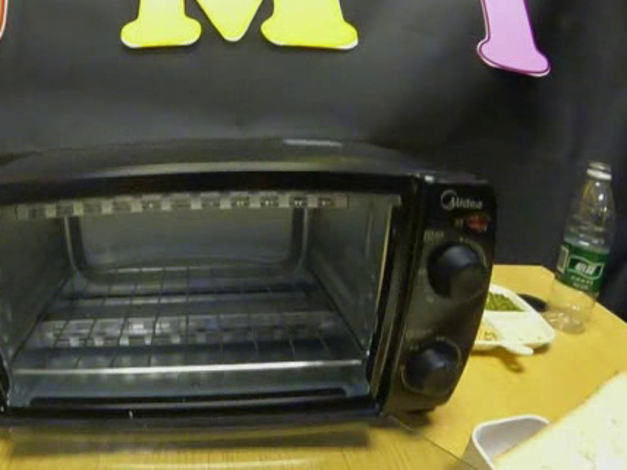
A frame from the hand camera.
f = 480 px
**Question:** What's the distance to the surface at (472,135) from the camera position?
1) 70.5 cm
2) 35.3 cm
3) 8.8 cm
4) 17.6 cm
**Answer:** 1)

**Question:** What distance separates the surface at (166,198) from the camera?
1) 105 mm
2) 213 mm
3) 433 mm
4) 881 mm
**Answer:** 2)

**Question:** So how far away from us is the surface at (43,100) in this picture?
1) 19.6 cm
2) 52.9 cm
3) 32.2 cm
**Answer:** 2)

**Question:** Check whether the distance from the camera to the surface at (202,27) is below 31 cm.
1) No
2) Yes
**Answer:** 1)

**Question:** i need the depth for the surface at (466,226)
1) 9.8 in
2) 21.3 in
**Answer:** 1)

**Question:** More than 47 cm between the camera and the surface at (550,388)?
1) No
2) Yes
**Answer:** 1)

